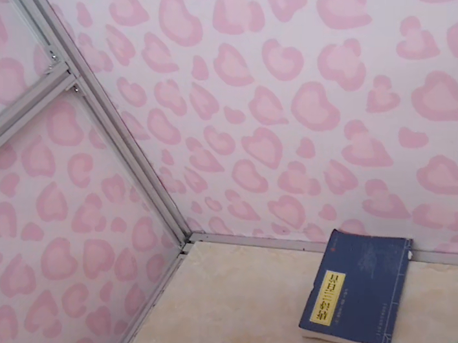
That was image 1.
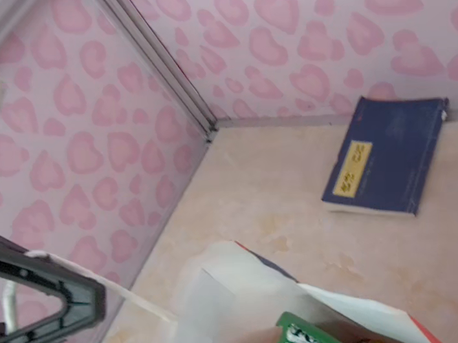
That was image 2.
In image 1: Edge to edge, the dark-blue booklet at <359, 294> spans 12.9 cm.
